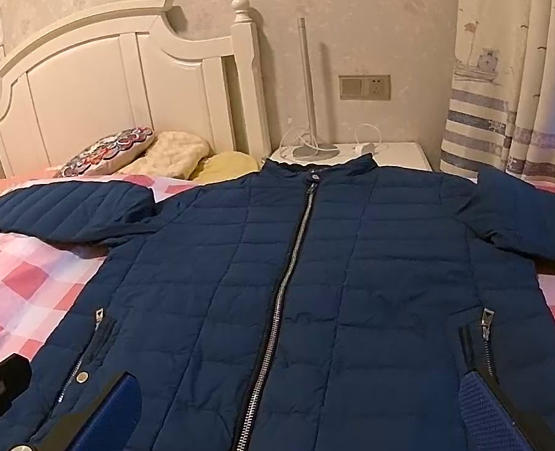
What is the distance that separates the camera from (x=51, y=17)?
4.139ft

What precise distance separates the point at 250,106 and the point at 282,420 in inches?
46.63

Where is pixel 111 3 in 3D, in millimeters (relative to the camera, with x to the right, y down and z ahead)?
(-630, -846, 1161)

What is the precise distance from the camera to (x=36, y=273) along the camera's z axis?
1.580 feet

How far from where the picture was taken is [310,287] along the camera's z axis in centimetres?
36.7

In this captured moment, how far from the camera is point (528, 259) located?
13.93 inches

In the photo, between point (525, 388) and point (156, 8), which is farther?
point (156, 8)

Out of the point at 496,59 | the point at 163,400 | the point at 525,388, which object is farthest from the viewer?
the point at 496,59

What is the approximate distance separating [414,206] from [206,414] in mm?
377

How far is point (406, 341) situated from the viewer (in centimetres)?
28.8

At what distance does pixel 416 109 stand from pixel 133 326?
118.2cm

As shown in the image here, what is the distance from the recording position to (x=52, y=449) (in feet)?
0.21

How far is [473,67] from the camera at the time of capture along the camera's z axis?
0.85m

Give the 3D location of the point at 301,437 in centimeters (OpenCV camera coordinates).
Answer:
(1.4, 13.9, 22.4)

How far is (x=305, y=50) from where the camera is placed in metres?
1.20

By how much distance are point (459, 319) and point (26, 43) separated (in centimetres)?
184.0

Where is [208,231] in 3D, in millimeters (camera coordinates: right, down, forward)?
(-94, 7, 517)

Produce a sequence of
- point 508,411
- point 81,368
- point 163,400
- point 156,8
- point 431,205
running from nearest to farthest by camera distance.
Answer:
1. point 508,411
2. point 163,400
3. point 81,368
4. point 431,205
5. point 156,8

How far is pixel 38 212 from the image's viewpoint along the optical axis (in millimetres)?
575

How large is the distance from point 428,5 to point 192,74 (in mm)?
842

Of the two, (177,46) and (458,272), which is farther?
(177,46)

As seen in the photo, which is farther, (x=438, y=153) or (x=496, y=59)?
(x=438, y=153)

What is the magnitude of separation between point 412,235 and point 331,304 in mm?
150
